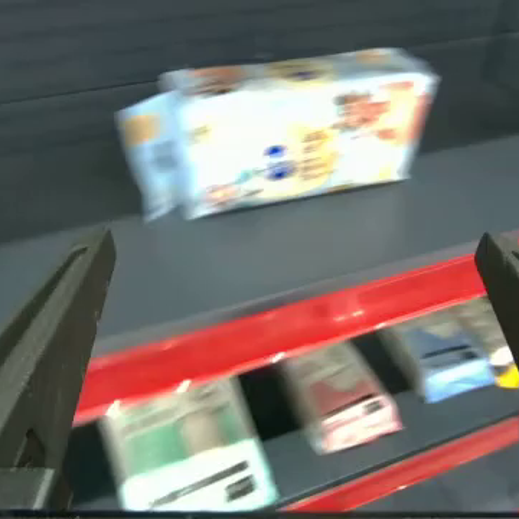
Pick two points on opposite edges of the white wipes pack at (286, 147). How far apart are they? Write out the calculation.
True size: about 11.5 cm
Edges: (271, 62), (296, 199)
Apparent size = sqrt((296 - 271)^2 + (199 - 62)^2) = 139 px
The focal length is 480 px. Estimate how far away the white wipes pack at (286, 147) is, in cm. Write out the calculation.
Distance from the camera = focal length * true size / apparent size = 480 * 11.5 / 139 = 39.7 cm
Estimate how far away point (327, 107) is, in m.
0.38
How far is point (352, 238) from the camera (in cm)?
38.5
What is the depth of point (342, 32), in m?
0.55
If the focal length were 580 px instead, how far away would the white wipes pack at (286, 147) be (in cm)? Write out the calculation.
Distance from the camera = focal length * true size / apparent size = 580 * 11.5 / 139 = 48.0 cm
